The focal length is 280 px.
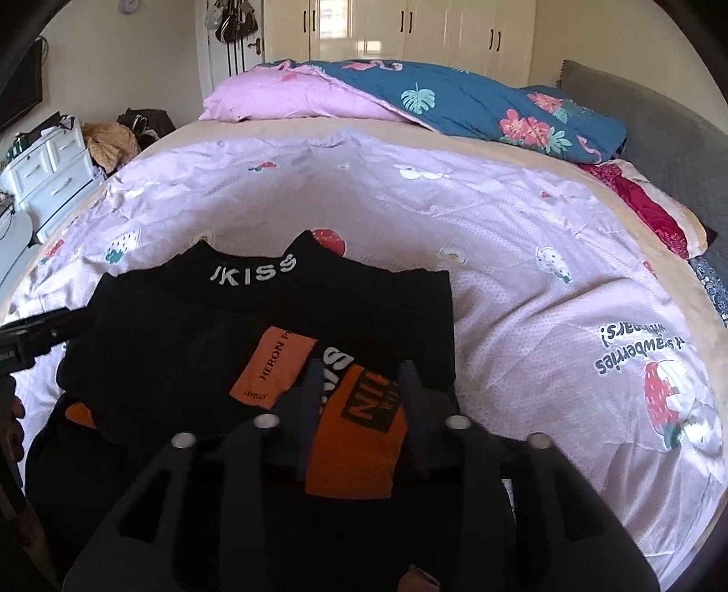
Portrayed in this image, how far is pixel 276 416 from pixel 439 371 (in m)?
0.134

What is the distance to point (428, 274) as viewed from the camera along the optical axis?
24.7 cm

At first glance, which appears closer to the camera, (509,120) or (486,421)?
(486,421)

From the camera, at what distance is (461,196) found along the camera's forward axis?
15.21 inches

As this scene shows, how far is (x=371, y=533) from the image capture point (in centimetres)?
11.4

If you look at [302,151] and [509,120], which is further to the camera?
[509,120]

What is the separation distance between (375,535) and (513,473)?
10.3cm

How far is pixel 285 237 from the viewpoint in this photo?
1.016 ft

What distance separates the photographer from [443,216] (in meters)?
0.354

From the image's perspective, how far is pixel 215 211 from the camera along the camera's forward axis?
0.351 metres

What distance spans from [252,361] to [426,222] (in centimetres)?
26.5

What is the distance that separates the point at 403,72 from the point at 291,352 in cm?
100.1

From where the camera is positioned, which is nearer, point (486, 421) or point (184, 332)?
point (486, 421)

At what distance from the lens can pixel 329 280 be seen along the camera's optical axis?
0.824 feet

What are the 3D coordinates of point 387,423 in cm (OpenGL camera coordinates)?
(1.5, -7.4, -15.4)

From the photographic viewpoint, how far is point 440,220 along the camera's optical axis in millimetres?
349

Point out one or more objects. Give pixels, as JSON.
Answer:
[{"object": "red pillow", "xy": [646, 205]}, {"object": "grey headboard", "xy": [660, 123]}]

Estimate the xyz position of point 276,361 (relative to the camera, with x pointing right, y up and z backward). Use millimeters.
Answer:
(-62, -45, -192)
